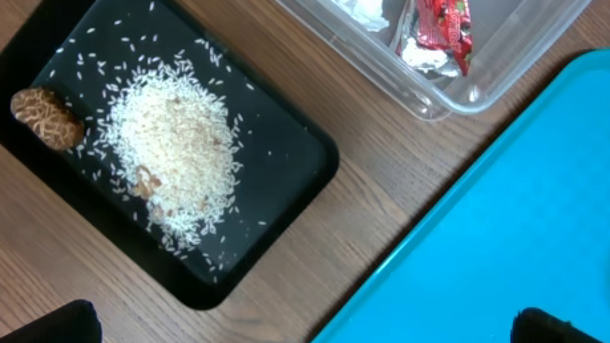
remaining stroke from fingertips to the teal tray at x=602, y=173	0.264 meters.
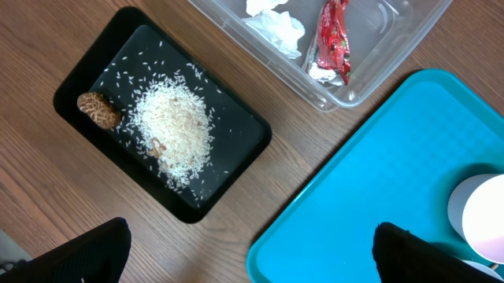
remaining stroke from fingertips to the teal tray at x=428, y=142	0.264 meters.
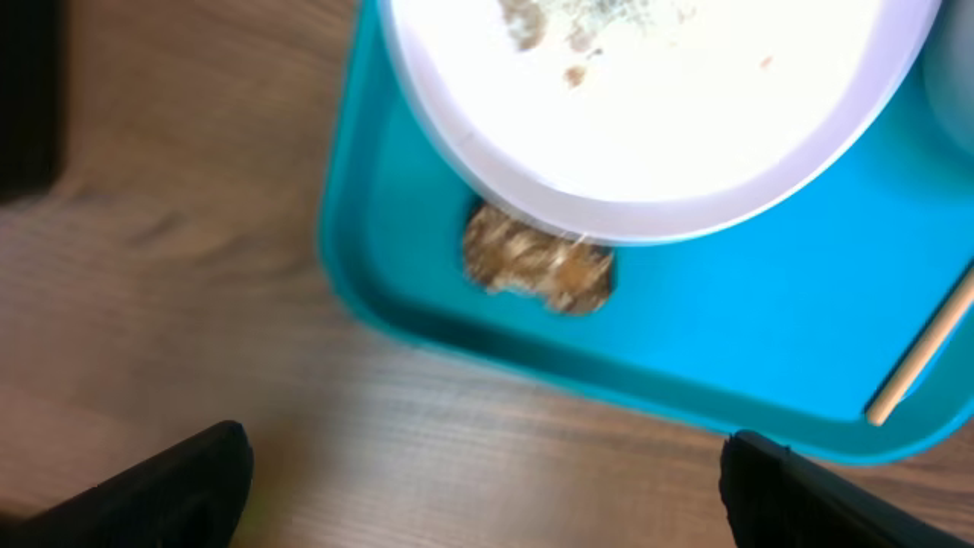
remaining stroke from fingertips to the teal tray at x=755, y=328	0.123 meters.
